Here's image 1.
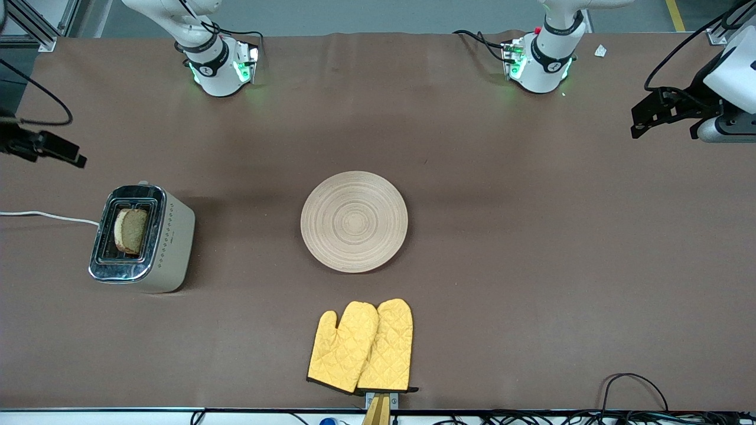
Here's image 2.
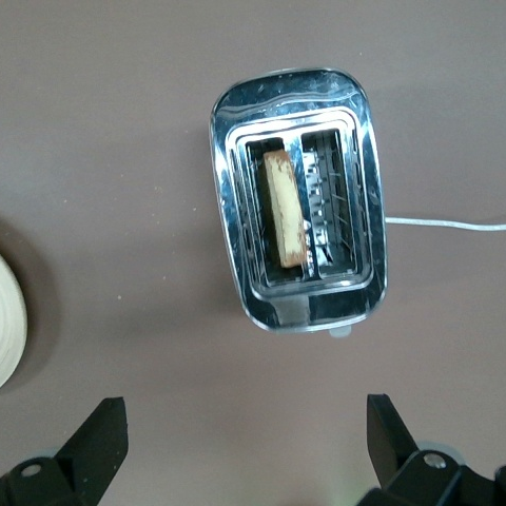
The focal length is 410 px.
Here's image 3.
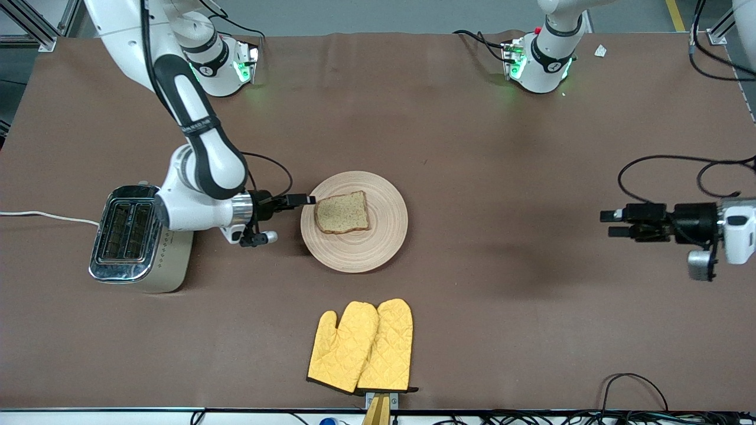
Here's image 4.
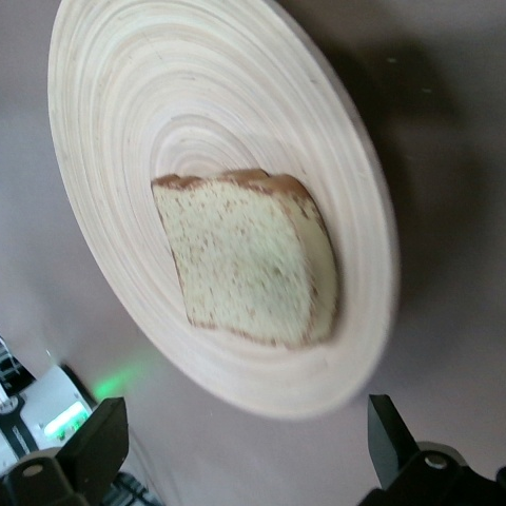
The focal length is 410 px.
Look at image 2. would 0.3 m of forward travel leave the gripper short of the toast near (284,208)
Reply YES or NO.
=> NO
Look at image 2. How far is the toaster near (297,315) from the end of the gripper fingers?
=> about 0.24 m
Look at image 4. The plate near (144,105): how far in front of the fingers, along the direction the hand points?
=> about 0.13 m
